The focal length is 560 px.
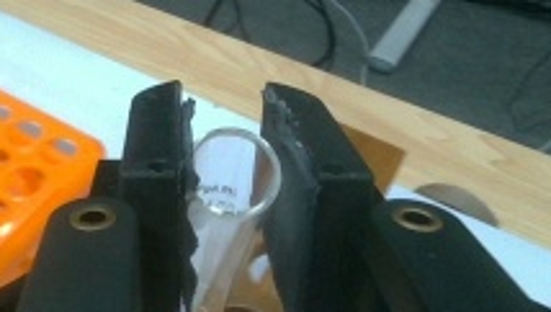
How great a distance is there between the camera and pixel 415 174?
375mm

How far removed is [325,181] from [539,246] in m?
0.284

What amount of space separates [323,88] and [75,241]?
0.366 metres

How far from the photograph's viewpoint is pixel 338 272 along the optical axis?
82mm

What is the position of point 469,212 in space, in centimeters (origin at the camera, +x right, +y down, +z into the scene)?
(11.0, 3.2, 35.9)

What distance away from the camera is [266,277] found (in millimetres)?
186

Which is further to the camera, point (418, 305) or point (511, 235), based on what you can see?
point (511, 235)

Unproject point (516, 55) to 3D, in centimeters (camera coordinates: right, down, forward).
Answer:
(60.7, -26.4, 156.3)

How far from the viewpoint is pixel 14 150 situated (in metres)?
0.251

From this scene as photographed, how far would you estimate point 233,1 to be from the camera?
160.6 centimetres

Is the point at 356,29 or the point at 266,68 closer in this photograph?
the point at 266,68

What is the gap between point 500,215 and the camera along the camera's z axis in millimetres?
361

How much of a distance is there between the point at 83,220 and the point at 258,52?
38.5 cm

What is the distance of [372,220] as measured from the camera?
0.074m

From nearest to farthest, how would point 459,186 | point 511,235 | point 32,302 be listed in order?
point 32,302 → point 511,235 → point 459,186

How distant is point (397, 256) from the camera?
2.64 inches

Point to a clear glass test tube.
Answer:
(222, 225)

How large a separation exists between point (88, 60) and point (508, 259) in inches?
11.01
